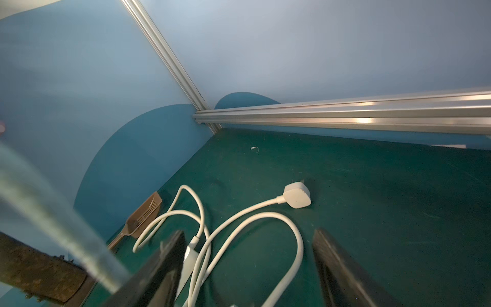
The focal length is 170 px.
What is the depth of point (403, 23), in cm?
19.8
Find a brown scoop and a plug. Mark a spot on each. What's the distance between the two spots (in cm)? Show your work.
Brown scoop: pixel (142, 221), depth ≈ 46.8 cm
Plug: pixel (295, 195), depth ≈ 25.5 cm
Gap across the image ≈ 37.7 cm
Depth gap = 46.8 - 25.5 = 21.3 cm
Distance = √(gap across the image² + depth gap²) = √(37.7² + 21.3²) = 43.3 cm
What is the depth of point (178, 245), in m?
0.10
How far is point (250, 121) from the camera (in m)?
0.42
